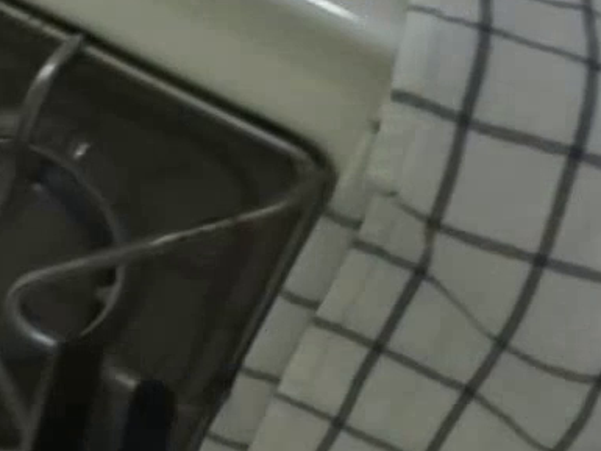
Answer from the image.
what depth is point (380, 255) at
roughly 42.3 cm
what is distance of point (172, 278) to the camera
roughly 44.2 cm
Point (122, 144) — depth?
roughly 42.5 cm
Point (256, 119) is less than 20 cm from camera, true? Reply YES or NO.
NO
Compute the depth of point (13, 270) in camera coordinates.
roughly 45.0 cm
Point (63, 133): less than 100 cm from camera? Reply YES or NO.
YES
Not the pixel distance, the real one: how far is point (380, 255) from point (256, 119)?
roughly 6.7 cm
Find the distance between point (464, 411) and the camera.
roughly 44.0 cm
